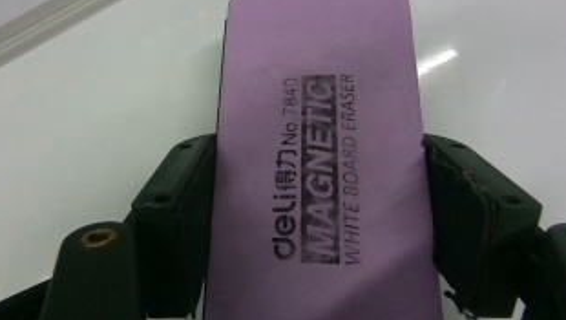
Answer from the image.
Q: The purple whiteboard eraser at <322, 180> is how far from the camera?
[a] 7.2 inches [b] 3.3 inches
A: b
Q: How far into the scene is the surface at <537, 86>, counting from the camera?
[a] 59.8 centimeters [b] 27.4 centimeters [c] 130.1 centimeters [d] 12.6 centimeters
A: d
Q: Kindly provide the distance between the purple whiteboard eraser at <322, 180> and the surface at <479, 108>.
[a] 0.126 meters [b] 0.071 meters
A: b
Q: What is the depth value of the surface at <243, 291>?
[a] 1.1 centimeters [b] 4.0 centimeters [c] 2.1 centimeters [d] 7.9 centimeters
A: d
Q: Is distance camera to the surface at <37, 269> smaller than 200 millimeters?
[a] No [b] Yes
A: b
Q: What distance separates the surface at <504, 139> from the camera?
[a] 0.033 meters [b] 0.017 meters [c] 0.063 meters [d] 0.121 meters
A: d
